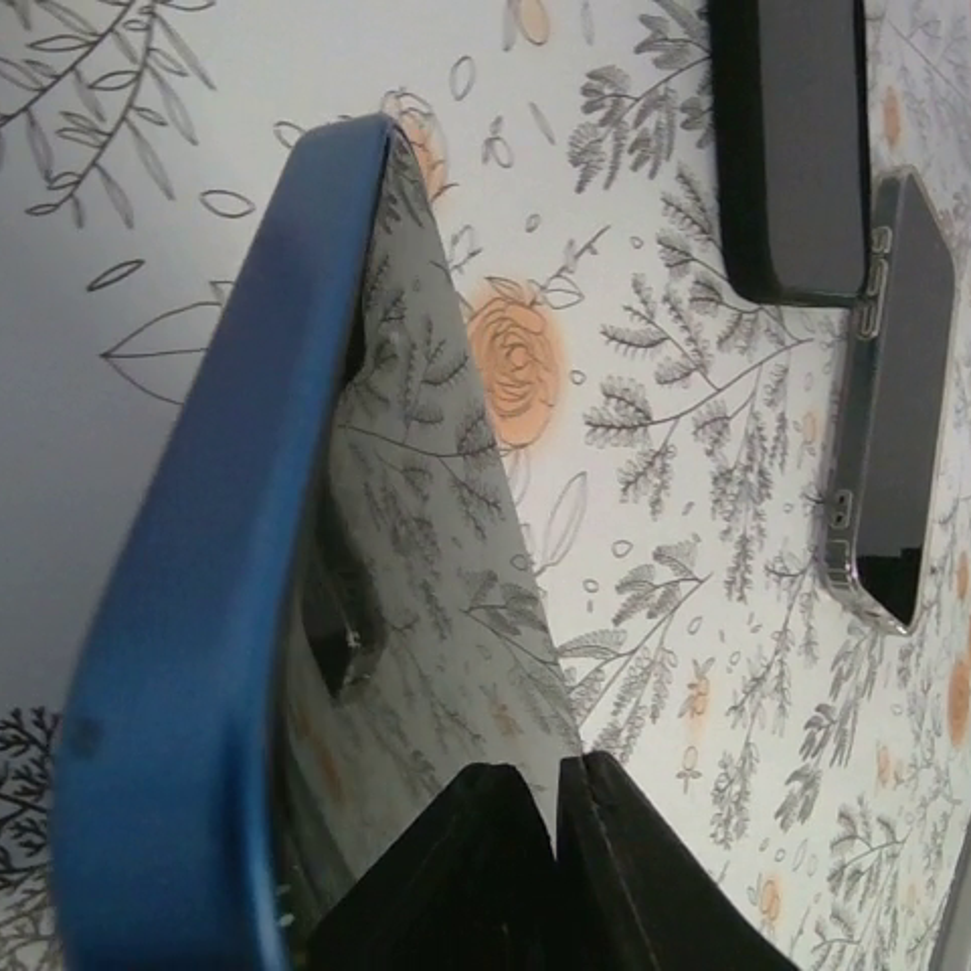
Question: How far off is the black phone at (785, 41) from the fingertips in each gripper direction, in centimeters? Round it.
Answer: right by 7, up by 8, forward by 17

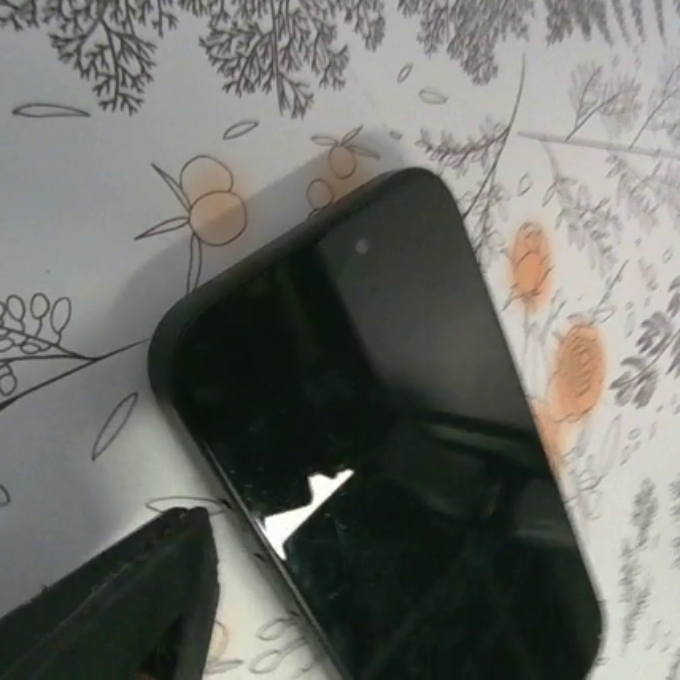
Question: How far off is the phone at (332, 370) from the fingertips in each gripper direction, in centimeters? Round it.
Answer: left by 2, up by 1, forward by 3

